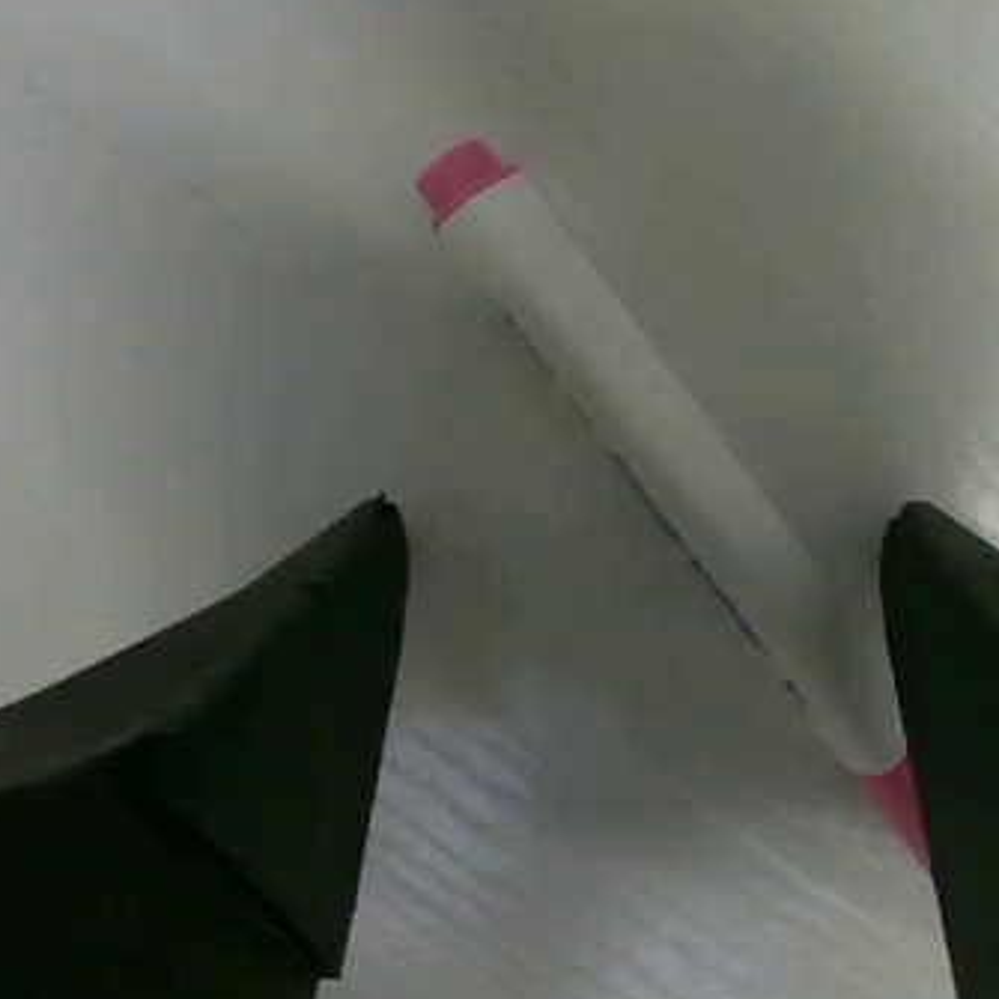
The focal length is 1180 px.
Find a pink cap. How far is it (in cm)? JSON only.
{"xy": [460, 168], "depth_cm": 14.5}
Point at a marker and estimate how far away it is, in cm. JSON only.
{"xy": [818, 630], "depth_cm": 15.0}
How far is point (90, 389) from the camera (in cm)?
14.8
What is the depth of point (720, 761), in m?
0.153
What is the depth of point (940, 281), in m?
0.145
